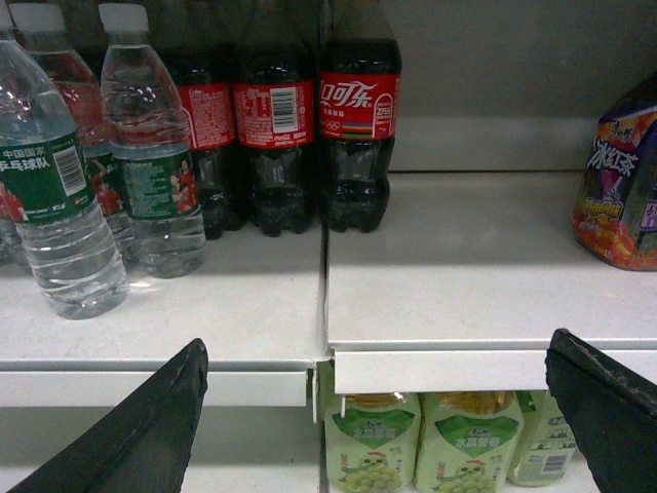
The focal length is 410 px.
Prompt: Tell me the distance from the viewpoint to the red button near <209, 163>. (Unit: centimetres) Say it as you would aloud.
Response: can't see any red button

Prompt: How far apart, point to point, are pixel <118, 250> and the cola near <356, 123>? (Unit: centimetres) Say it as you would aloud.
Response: twenty-four centimetres

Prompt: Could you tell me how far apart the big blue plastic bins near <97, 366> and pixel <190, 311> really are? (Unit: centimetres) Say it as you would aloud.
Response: not in the image

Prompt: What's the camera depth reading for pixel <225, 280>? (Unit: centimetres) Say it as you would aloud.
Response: thirty-eight centimetres

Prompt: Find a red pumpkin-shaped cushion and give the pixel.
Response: not visible

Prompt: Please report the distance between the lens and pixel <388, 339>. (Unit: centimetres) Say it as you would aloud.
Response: thirty centimetres

